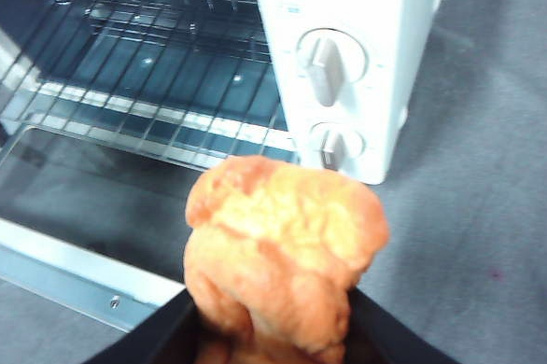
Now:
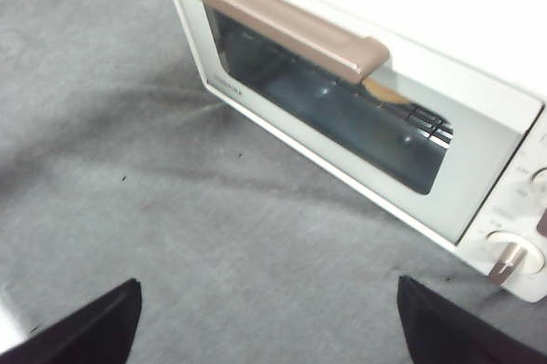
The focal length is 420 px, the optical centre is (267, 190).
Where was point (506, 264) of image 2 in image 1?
[326, 152]
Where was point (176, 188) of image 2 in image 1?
[25, 211]
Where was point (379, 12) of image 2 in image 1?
out of view
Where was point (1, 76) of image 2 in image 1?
out of view
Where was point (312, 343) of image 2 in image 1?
hidden
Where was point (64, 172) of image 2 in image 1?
out of view
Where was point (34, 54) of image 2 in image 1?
out of view
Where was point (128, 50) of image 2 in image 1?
out of view
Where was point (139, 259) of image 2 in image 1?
[4, 298]
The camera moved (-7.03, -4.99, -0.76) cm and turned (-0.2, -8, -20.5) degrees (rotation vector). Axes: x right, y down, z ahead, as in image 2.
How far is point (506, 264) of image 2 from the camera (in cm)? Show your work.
In image 1: (326, 152)
Lens distortion: small
Corrected for the turn = (326, 152) rotated by (0.2, 8, 20.5) degrees = (396, 184)
Shift in x = 396 - 506 = -110 px
Pixels from centre = 396 - 267 = 129 px
Depth = (focal length * move right - pixels from centre * move ahead) / shift = (420 * (-7.03) - 129 * (-0.76)) / (-110) = (-2952.6 - (-98.04)) / (-110) = -2854.56 / (-110) = 26.0 cm
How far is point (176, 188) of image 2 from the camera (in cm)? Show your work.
In image 1: (25, 211)
Lens distortion: small
Corrected for the turn = (25, 211) rotated by (0.2, 8, 20.5) degrees = (104, 138)
Shift in x = 104 - 176 = -72 px
Pixels from centre = 104 - 267 = -163 px
Depth = (focal length * move right - pixels from centre * move ahead) / shift = (420 * (-7.03) - (-163) * (-0.76)) / (-72) = (-2952.6 - 123.88) / (-72) = -3076.48 / (-72) = 42.7 cm
